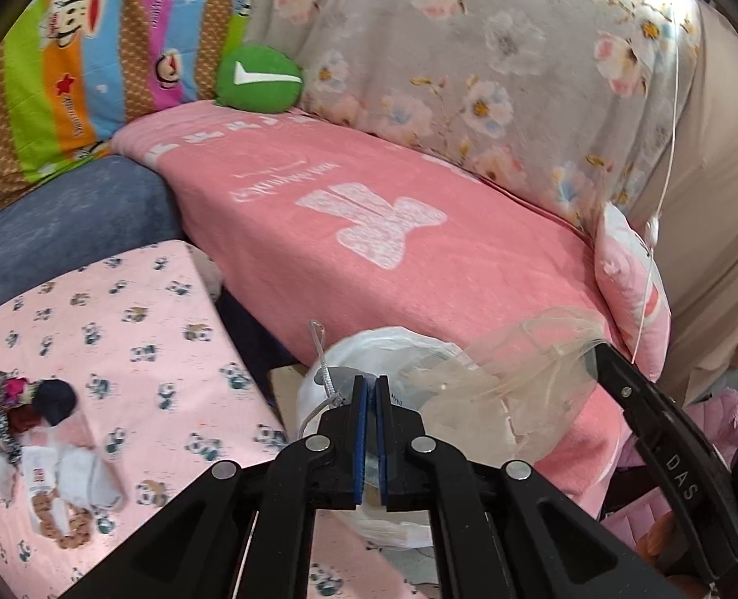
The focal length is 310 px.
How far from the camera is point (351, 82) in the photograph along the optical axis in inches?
34.72

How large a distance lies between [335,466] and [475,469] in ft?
0.132

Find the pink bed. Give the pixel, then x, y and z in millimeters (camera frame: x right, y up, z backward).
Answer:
(395,261), at (40, 58, -456)

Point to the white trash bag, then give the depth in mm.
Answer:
(370,350), 371 mm

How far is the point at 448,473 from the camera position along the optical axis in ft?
0.223

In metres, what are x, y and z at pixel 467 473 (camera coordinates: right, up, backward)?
(0.026, -0.046, -0.067)

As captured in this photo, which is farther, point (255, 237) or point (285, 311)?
point (285, 311)

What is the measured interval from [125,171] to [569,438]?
44.58 inches

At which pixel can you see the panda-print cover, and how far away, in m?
(138, 330), 0.300 m

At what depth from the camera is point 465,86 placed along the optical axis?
71.6 centimetres

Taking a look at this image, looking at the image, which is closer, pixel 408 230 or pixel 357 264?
pixel 357 264

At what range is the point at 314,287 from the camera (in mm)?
460

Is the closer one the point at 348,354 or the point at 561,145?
the point at 348,354

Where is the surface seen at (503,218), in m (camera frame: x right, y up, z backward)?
(0.337, 0.206, -0.696)

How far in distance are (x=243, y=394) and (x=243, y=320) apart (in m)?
0.369

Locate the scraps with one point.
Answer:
(39,453)

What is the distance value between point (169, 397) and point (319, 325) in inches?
10.27

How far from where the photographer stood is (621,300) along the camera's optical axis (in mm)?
492

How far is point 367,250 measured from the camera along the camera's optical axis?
1.495ft

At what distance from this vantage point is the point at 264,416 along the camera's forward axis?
28.4cm

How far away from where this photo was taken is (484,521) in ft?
0.165
